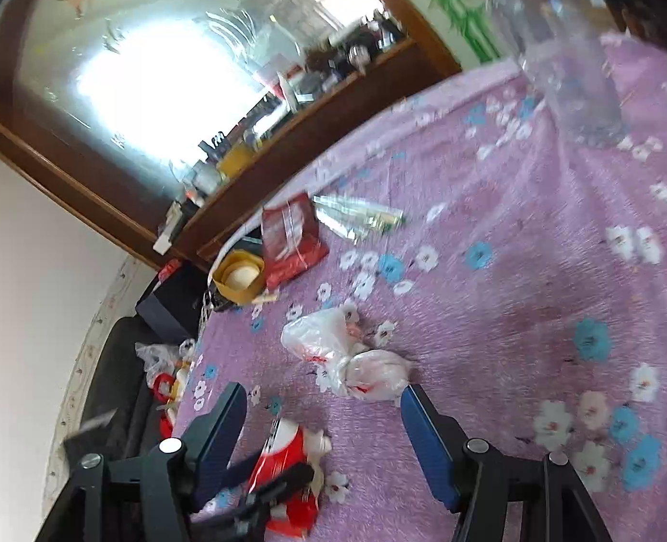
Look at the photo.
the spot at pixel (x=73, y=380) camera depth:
96.1 centimeters
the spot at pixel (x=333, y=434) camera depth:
19.0 centimeters
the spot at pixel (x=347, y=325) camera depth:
21.5 centimeters
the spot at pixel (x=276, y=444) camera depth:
17.3 centimeters
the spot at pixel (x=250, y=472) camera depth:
18.2 centimeters
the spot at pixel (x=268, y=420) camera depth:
24.4 centimeters
